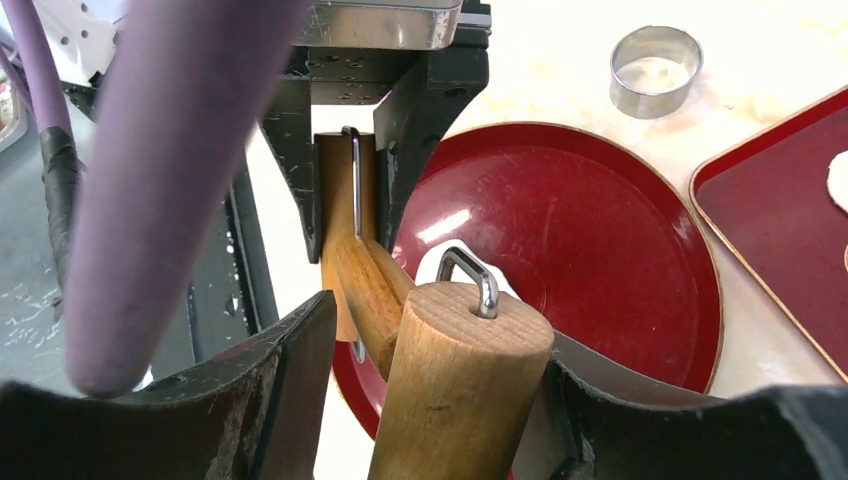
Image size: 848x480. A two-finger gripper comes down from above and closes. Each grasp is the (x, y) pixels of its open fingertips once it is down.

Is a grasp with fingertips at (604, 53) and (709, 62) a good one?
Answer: Yes

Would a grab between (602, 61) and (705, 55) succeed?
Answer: Yes

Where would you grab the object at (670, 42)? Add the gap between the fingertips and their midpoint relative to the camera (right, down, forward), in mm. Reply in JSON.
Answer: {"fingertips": [[597, 69], [709, 78]], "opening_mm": 90, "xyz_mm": [200, -149, 377]}

